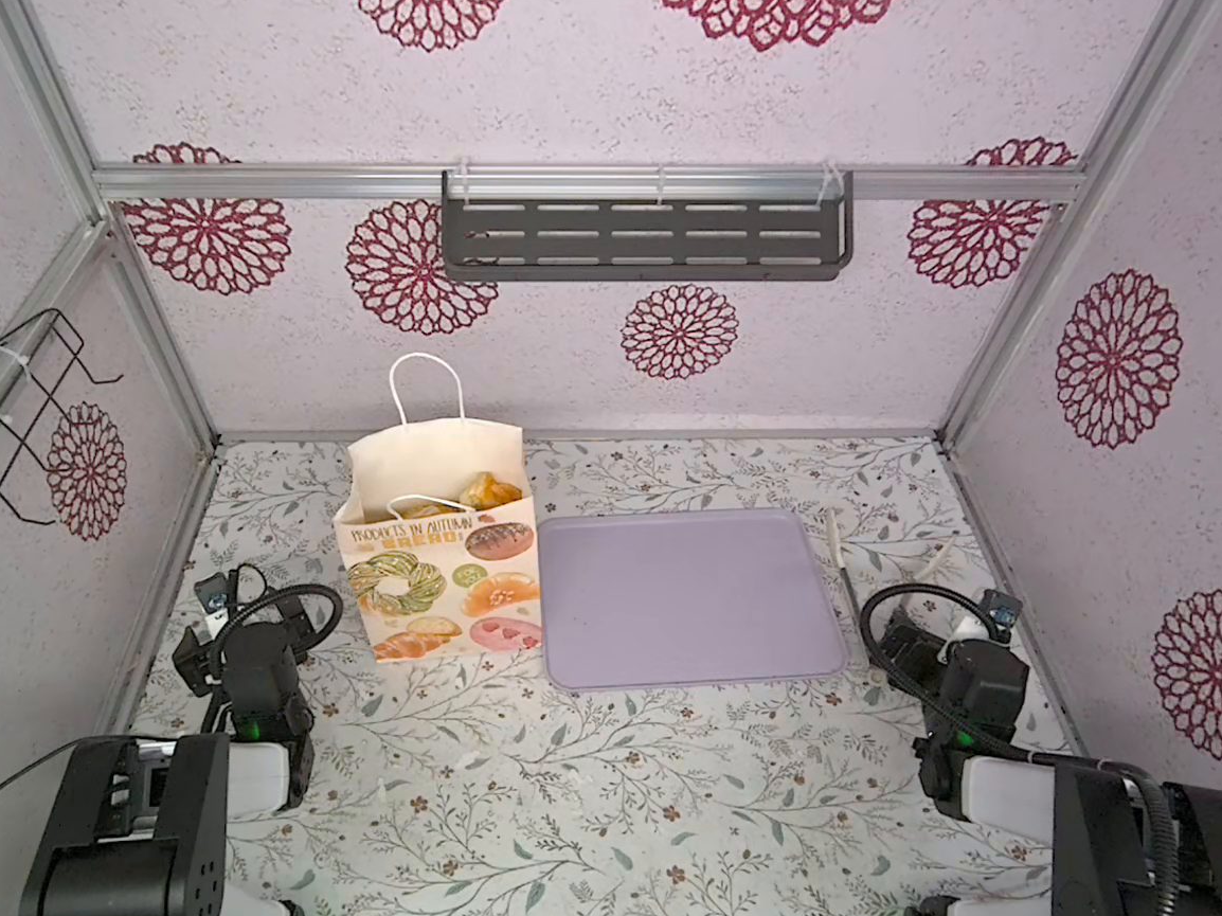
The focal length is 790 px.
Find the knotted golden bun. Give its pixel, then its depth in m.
(484, 492), 0.900 m
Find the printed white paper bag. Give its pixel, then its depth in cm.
(439, 540), 83.0 cm
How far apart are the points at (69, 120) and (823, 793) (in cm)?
112.9
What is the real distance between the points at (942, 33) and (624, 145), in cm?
35.3
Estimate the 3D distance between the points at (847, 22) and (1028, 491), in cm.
67.2
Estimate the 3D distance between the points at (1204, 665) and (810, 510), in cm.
47.3
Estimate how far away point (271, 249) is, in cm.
103.8
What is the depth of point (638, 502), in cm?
116.5
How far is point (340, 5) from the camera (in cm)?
81.6
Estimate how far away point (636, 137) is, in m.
0.93
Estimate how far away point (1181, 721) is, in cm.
84.8
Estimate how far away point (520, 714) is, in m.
0.95
